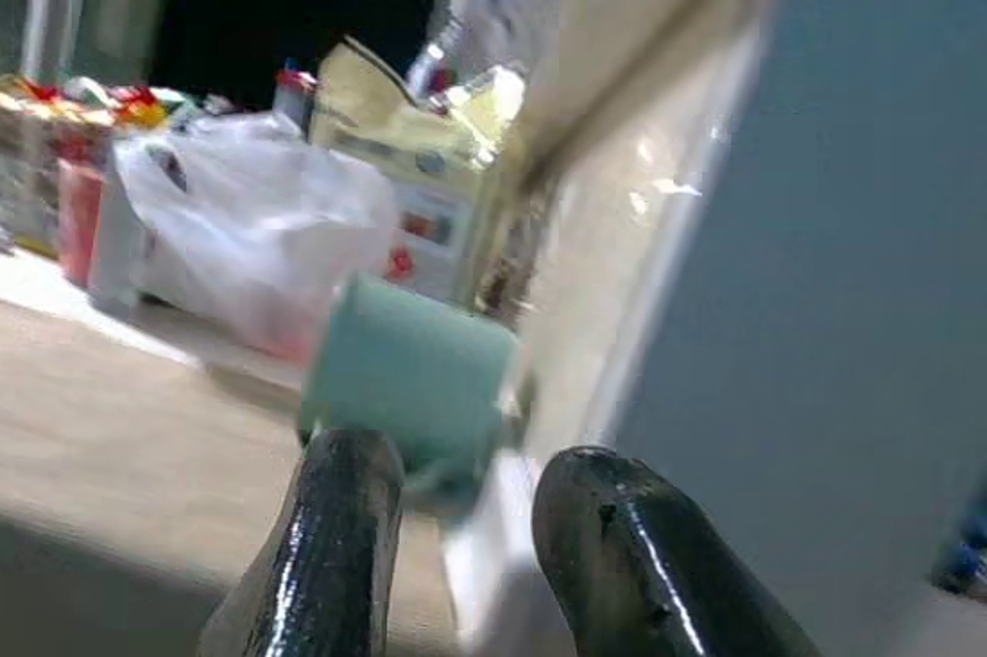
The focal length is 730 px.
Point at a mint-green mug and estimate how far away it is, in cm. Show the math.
Pixel: (409, 367)
Edge pixels: (317, 357), (500, 424)
Apparent size = √((500 - 317)² + (424 - 357)²) = 195 px
Physical size ≈ 8.4 cm
Distance = focal length · physical size / apparent size = 730 · 8.4 / 195 = 31.4 cm
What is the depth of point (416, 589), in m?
0.229
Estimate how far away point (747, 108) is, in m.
0.184
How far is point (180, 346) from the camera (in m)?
0.464
